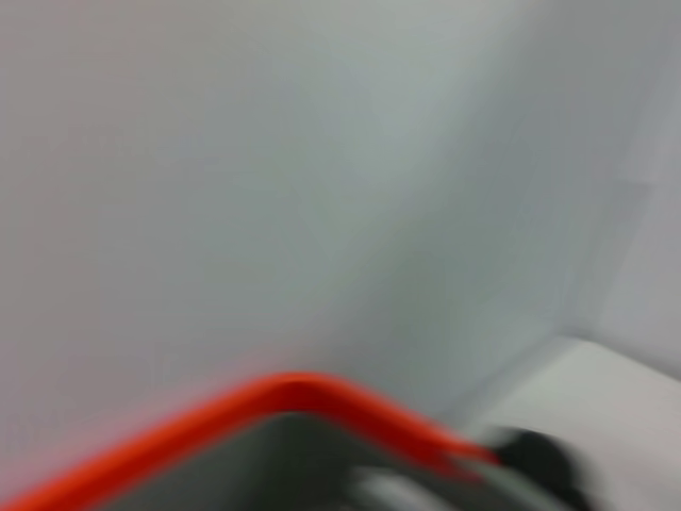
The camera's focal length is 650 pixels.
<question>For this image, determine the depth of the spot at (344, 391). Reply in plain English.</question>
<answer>Relative to the camera, the spot at (344, 391) sits at a depth of 38.9 centimetres.</answer>
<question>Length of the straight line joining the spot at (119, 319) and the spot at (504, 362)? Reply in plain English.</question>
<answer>The distance from the spot at (119, 319) to the spot at (504, 362) is 41.9 centimetres.</answer>
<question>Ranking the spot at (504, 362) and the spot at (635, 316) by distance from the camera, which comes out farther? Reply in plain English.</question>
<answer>Of the spot at (504, 362) and the spot at (635, 316), the one sitting further away is the spot at (635, 316).</answer>
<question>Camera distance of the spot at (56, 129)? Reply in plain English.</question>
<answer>The estimated depth of the spot at (56, 129) from the camera is 22.9 centimetres.</answer>
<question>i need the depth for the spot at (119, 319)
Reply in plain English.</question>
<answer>Along the camera's viewing axis, the spot at (119, 319) is 28.3 centimetres out.</answer>
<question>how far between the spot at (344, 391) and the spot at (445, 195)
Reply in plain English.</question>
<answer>Between the spot at (344, 391) and the spot at (445, 195), the distance is 14.0 centimetres.</answer>
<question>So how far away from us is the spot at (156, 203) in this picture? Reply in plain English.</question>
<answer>Judging by eye, the spot at (156, 203) is 27.0 centimetres from the camera.</answer>
